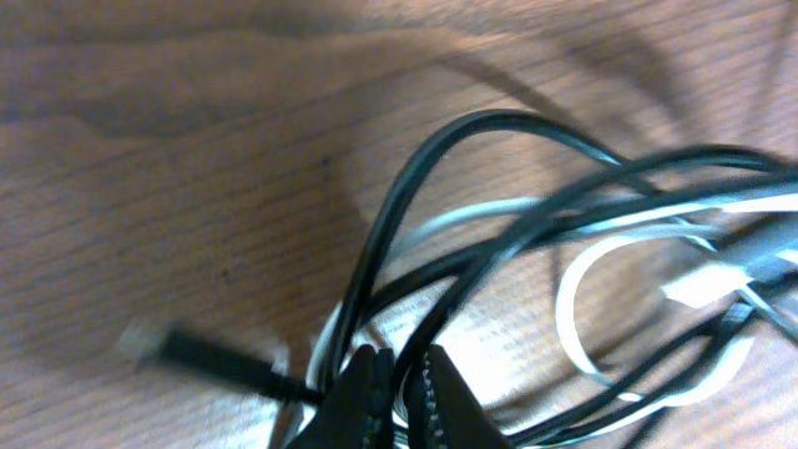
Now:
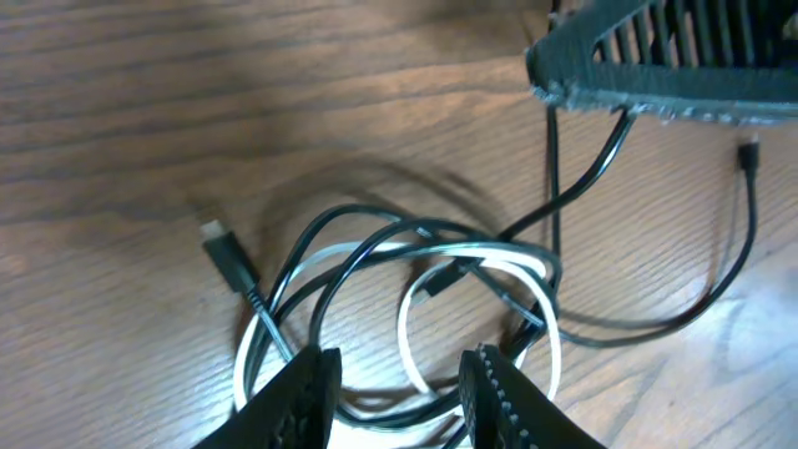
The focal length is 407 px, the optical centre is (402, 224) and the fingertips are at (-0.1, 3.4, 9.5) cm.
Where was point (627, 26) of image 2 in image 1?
out of view
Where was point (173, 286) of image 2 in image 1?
[178, 248]
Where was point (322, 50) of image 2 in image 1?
out of view
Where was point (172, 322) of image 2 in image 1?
[178, 306]
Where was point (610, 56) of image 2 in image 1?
out of view
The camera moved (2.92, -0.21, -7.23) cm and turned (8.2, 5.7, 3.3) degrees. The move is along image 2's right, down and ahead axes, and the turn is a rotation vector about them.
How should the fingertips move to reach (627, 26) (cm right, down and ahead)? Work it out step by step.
In image 1: out of view, so can't triangulate
Depth by eye ~ 11.6 cm
Right of the camera = (x - centre x) * depth / focal length = (627 - 402) * 11.6 / 407 = 6.4 cm
Down from the camera = (y - centre y) * depth / focal length = (26 - 224) * 11.6 / 407 = -5.6 cm
From the fingertips = (right, down, depth) - fingertips = (6.4, -5.6, 11.6) - (-0.1, 3.4, 9.5) = (6.5, -9.0, 2.1) cm
If I closed now, would that point be between the fingertips? no
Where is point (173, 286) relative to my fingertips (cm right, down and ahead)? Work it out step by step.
In image 1: (178, 248)
Lens distortion: small
Without the rotation = (178, 248) rotated by (-8.2, -5.7, -3.3) degrees = (120, 326)
Parallax in x = 120 - 173 = -53 px
Pixels from centre = 120 - 402 = -282 px
Depth = (focal length * move right - pixels from centre * move ahead) / parallax = (407 * 2.92 - (-282) * (-7.23)) / (-53) = (1188.44 - 2038.86) / (-53) = -850.42 / (-53) = 16.0 cm
Right of the camera = (x - centre x) * depth / focal length = (173 - 402) * 16.0 / 407 = -9.0 cm
Down from the camera = (y - centre y) * depth / focal length = (286 - 224) * 16.0 / 407 = 2.4 cm
From the fingertips = (right, down, depth) - fingertips = (-9.0, 2.4, 16.0) - (-0.1, 3.4, 9.5) = (-8.9, -1.0, 6.5) cm
If I closed now, would that point be between the fingertips? no
